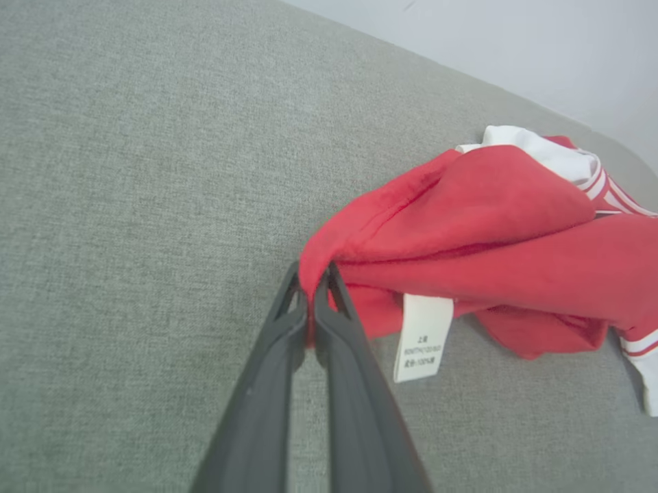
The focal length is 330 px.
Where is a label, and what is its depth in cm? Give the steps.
Pixel: (422, 335)
Opposite edges: (418, 379), (429, 296)
Apparent span = √((429 - 418)² + (379 - 296)²) = 84 px
Physical span ≈ 3.4 cm
Depth = focal length × physical span / apparent span = 330 × 3.4 / 84 = 13.4 cm
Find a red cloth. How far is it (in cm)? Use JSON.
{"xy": [519, 232], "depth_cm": 15.7}
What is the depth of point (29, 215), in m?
0.138
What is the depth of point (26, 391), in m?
0.116
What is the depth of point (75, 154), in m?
0.155
